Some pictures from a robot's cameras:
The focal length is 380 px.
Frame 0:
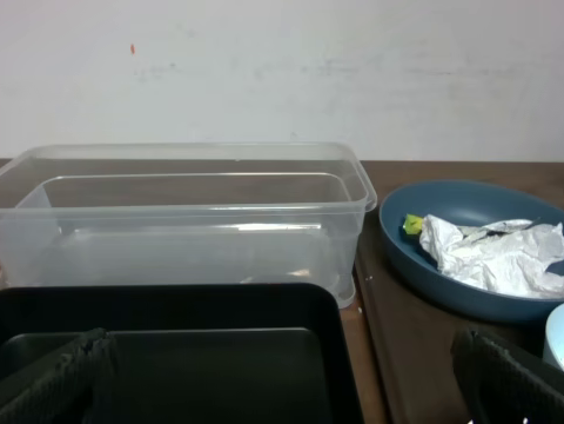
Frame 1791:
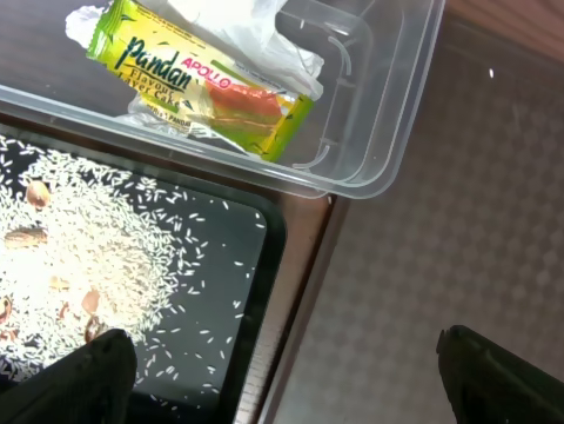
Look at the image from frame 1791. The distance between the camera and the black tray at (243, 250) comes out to 289mm.
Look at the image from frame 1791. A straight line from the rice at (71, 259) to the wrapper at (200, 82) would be 156mm long.
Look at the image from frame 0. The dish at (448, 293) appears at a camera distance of 317mm.
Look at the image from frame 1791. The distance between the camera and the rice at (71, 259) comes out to 274mm.
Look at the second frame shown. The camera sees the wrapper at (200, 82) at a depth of 247mm.
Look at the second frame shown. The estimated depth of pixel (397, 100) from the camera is 198mm.
